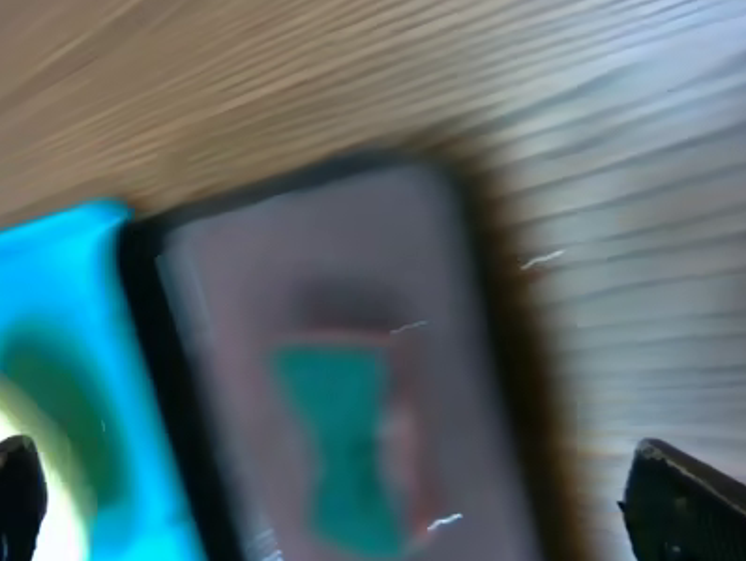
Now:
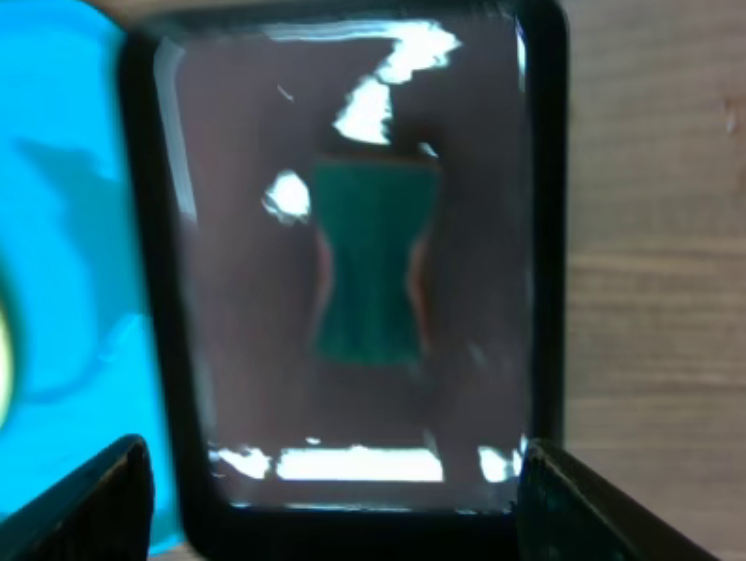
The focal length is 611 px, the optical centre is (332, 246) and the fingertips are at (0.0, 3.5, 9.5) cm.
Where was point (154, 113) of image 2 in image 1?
[163, 298]
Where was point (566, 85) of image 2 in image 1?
[508, 236]
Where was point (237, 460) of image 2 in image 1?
out of view
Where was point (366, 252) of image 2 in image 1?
[336, 435]
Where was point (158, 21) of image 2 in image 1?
[164, 213]
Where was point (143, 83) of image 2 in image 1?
[148, 274]
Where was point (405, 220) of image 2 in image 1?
[361, 400]
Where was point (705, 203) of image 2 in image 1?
out of view
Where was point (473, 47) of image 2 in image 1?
[383, 209]
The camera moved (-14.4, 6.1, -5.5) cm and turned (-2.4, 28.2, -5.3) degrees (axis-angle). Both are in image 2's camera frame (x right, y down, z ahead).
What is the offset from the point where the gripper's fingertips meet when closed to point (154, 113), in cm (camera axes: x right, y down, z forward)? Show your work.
Match in image 1: (163, 298)
Lens distortion: small
Without the rotation = (163, 298) rotated by (2.4, -28.2, 5.3) degrees = (-254, 246)
Disparity in x = -254 − 154 = -408 px
Pixels from centre = -254 − 332 = -586 px
Depth = (focal length × move right − pixels from centre × move ahead) ÷ disparity = (611 × (-14.4) − (-586) × (-5.5)) ÷ (-408) = (-8798.4 − 3223) ÷ (-408) = -12021.4 ÷ (-408) = 29.5 cm
Right of the camera = (x − centre x) × depth ÷ focal length = (154 − 332) × 29.5 ÷ 611 = -8.6 cm
Down from the camera = (y − centre y) × depth ÷ focal length = (113 − 246) × 29.5 ÷ 611 = -6.4 cm
From the fingertips = (right, down, depth) − fingertips = (-8.6, -6.4, 29.5) − (0.0, 3.5, 9.5) = (-8.6, -9.9, 20.0) cm
Between the fingers? no
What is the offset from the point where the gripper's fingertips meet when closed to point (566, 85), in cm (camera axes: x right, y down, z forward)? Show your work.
Match in image 1: (508, 236)
Lens distortion: small
Without the rotation = (508, 236) rotated by (2.4, -28.2, 5.3) degrees = (202, 212)
Disparity in x = 202 − 566 = -364 px
Pixels from centre = 202 − 332 = -130 px
Depth = (focal length × move right − pixels from centre × move ahead) ÷ disparity = (611 × (-14.4) − (-130) × (-5.5)) ÷ (-364) = (-8798.4 − 715) ÷ (-364) = -9513.4 ÷ (-364) = 26.1 cm
Right of the camera ≈ 10.2 cm
Down from the camera ≈ -7.0 cm
From the fingertips = (right, down, depth) − fingertips = (10.2, -7.0, 26.1) − (0.0, 3.5, 9.5) = (10.2, -10.5, 16.6) cm
Between the fingers? no
